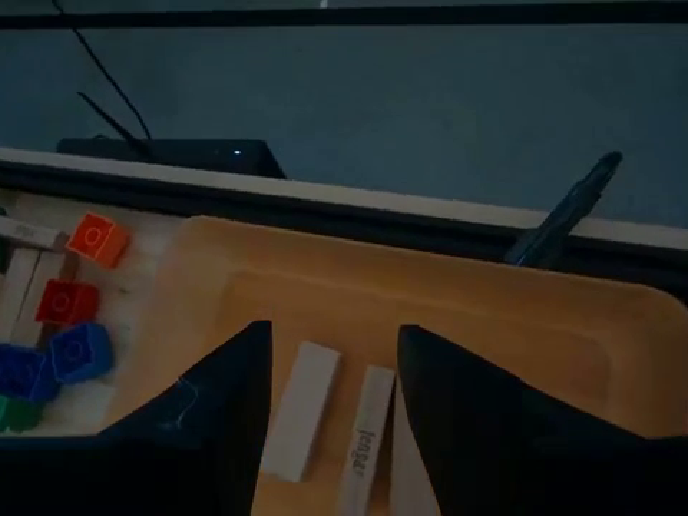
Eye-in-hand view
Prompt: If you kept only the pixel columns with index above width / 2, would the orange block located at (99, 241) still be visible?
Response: no

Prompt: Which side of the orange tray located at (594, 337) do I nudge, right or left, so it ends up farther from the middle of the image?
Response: left

